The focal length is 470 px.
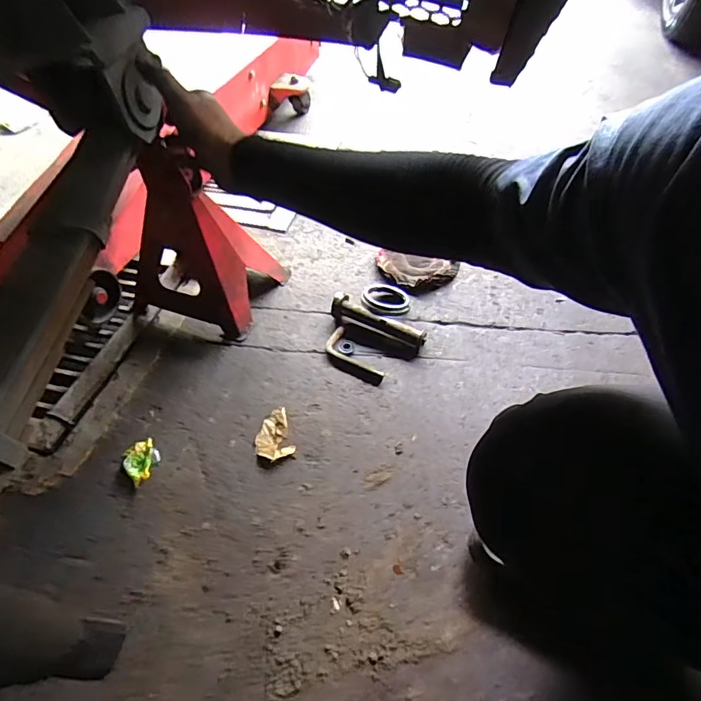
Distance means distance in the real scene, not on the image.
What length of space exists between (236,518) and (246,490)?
0.138 feet

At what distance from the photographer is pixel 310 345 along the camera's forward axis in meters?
0.93

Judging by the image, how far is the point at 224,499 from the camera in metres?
0.75

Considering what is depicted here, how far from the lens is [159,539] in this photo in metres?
0.72

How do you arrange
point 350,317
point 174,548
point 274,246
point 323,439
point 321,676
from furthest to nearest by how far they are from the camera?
point 274,246 → point 350,317 → point 323,439 → point 174,548 → point 321,676

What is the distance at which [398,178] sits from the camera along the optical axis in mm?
447

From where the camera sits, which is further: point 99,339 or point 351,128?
point 351,128

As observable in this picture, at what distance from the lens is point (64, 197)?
19.85 inches

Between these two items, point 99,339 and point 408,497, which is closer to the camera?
point 408,497

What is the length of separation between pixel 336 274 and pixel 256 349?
0.26 metres

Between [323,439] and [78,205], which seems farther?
[323,439]

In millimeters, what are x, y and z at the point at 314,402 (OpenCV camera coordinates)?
(-59, 91, 840)

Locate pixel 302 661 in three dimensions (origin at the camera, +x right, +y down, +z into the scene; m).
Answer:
(-0.057, 0.389, 0.611)

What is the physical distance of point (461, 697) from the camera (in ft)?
1.86

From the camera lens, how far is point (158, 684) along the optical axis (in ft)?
2.02

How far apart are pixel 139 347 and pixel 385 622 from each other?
0.65 meters

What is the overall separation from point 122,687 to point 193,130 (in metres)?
0.65

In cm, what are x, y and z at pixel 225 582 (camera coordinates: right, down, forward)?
(-16.8, 31.8, 67.9)

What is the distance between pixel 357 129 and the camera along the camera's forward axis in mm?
1554

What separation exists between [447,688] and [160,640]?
0.37 meters

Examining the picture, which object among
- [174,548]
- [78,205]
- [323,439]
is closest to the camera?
[78,205]

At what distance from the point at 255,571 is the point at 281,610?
0.215ft

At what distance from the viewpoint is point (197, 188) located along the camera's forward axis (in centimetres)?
81.5
